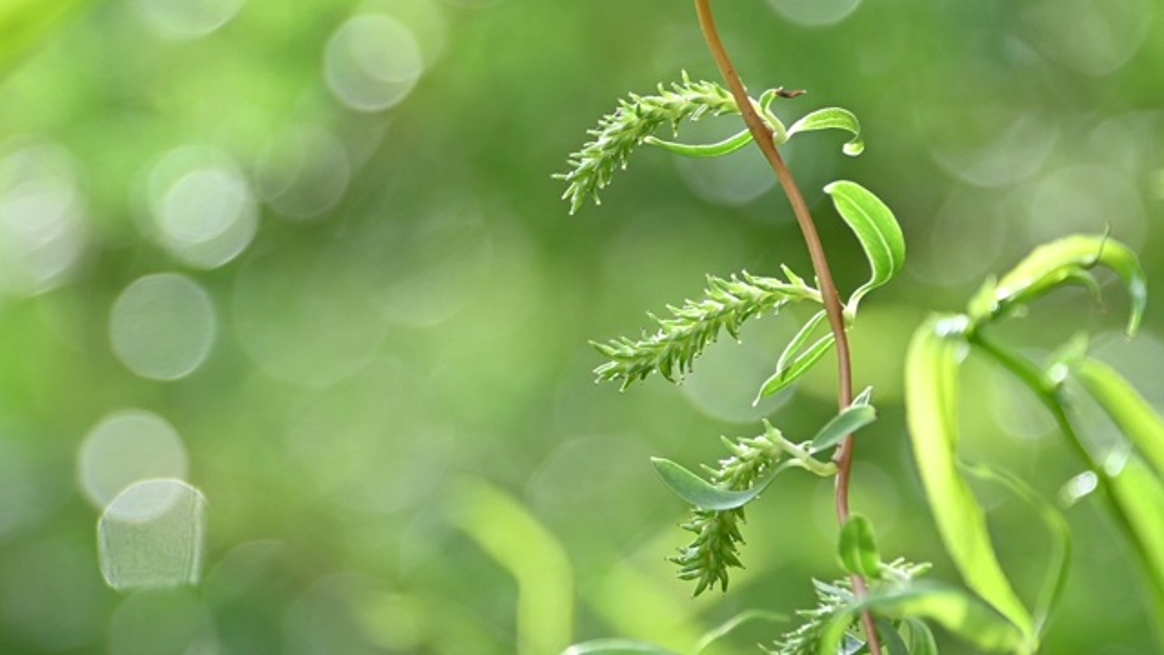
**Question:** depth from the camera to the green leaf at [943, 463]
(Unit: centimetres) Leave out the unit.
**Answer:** 27.3

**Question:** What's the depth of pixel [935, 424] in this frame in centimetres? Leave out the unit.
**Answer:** 27.4

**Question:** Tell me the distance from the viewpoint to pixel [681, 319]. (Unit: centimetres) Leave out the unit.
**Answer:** 29.4

